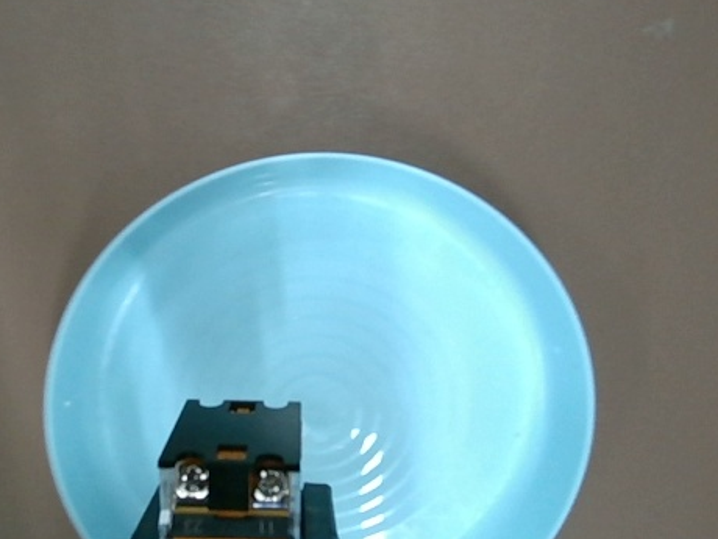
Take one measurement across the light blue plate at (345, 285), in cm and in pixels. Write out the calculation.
True size: about 18.3 cm
Edge pixels: (60, 327), (594, 397)
Size in pixels = sqrt((594 - 60)^2 + (397 - 327)^2) = 539 px
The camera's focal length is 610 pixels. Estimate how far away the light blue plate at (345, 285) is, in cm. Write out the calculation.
Distance = focal length * true size / size in pixels = 610 * 18.3 / 539 = 20.7 cm
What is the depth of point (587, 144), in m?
0.205
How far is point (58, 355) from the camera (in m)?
0.205
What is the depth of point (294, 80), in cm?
20.2
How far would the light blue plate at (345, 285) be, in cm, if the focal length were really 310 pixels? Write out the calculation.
Distance = focal length * true size / size in pixels = 310 * 18.3 / 539 = 10.5 cm
